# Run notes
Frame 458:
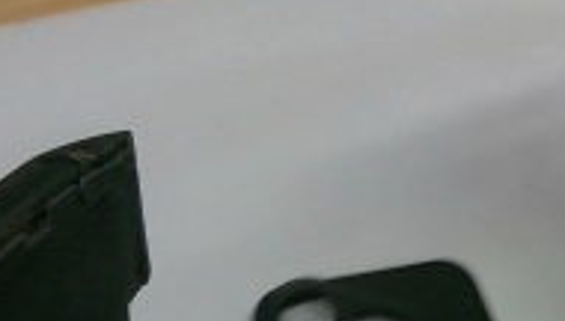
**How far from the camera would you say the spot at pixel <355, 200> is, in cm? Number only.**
26.6

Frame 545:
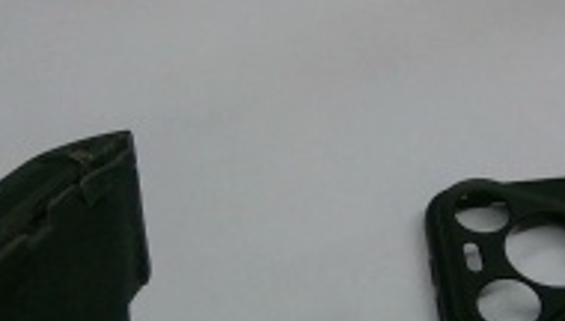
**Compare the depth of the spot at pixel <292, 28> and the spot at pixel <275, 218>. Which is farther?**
spot at pixel <292, 28>

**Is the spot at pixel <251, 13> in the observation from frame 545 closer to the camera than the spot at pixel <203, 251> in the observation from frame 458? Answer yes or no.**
no

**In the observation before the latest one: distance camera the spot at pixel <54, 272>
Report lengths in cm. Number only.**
7.4

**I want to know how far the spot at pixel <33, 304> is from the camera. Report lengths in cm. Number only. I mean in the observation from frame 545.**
7.2

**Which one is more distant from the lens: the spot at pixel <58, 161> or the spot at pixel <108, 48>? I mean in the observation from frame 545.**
spot at pixel <108, 48>

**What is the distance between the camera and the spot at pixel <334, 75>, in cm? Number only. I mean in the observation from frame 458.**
33.7

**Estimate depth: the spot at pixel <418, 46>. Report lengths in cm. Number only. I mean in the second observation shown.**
29.8

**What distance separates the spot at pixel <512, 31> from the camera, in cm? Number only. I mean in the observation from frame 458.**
36.2

